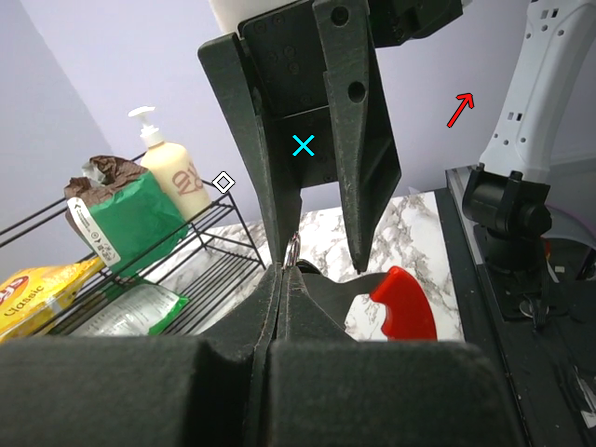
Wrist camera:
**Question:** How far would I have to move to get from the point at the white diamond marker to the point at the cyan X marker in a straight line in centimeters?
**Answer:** 68.0 centimetres

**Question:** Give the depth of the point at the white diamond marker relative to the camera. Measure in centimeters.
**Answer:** 86.5 centimetres

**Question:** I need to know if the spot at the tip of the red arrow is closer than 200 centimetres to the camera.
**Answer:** yes

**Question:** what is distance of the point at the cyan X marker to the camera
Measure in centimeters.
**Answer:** 21.3 centimetres

